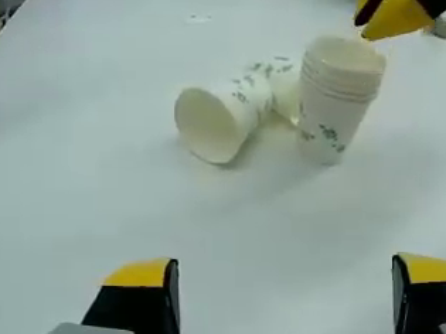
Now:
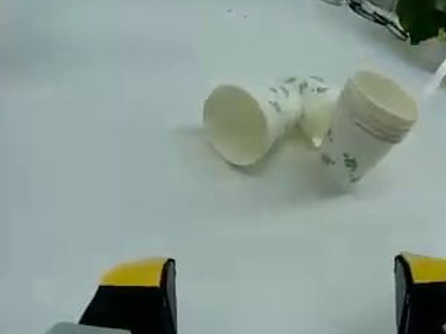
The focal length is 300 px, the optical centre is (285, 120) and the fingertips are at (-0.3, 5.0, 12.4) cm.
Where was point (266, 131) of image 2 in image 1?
[235, 124]
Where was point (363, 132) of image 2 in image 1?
[333, 99]
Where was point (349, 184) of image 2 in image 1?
[335, 155]
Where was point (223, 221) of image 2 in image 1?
[212, 220]
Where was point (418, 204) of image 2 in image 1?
[413, 159]
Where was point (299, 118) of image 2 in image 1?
[271, 102]
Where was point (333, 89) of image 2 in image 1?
[296, 65]
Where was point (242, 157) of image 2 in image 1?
[221, 155]
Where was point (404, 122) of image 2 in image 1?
[369, 78]
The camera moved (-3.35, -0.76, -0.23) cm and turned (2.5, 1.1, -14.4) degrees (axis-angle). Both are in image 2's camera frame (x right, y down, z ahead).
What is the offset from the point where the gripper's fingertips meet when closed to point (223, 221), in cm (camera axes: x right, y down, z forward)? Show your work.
In image 1: (212, 220)
Lens distortion: small
With the camera's turn undone = (212, 220) rotated by (-2.5, -1.1, 14.4) degrees = (180, 213)
Parallax in x = 180 − 223 = -43 px
Pixels from centre = 180 − 285 = -105 px
Depth = (focal length × move right − pixels from centre × move ahead) ÷ parallax = (300 × (-3.35) − (-105) × (-0.23)) ÷ (-43) = (-1005 − 24.15) ÷ (-43) = -1029.15 ÷ (-43) = 23.9 cm
Right of the camera ≈ -5.2 cm
Down from the camera ≈ 8.6 cm
Offset = (right, down, depth) − fingertips = (-5.2, 8.6, 23.9) − (-0.3, 5.0, 12.4) = (-4.9, 3.6, 11.5) cm
Between the fingers? no
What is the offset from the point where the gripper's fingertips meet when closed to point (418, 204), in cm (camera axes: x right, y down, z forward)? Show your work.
In image 1: (413, 159)
Lens distortion: too large to triangulate
Depth by eye ≈ 32.7 cm
Right of the camera ≈ 16.1 cm
Down from the camera ≈ 10.2 cm
Offset = (right, down, depth) − fingertips = (16.1, 10.2, 32.7) − (-0.3, 5.0, 12.4) = (16.4, 5.2, 20.3) cm
Between the fingers? no
